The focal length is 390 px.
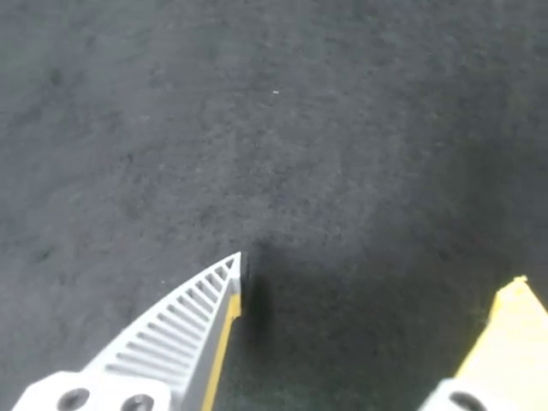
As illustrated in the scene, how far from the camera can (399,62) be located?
139mm

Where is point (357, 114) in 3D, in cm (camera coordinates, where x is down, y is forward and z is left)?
(-3.0, 13.7, -3.3)

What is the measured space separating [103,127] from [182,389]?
93 millimetres

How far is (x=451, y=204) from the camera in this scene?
0.135m

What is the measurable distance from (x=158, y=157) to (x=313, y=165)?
0.053 meters

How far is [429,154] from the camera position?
0.136 metres

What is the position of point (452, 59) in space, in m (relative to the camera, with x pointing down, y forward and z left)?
(-0.050, 0.139, -0.067)

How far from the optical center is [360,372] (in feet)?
0.429

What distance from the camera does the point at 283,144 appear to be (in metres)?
0.135

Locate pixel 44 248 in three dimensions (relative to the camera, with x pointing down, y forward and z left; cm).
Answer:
(1.6, 13.0, 7.3)

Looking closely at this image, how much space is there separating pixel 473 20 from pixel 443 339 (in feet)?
0.370

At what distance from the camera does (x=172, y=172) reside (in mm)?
133

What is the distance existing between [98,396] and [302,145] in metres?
0.095

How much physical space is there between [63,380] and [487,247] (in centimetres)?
13.1

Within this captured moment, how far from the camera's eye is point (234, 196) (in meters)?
0.133

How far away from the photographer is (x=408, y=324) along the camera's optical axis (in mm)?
132

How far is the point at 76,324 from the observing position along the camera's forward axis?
0.129m

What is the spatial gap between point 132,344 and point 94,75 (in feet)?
0.306
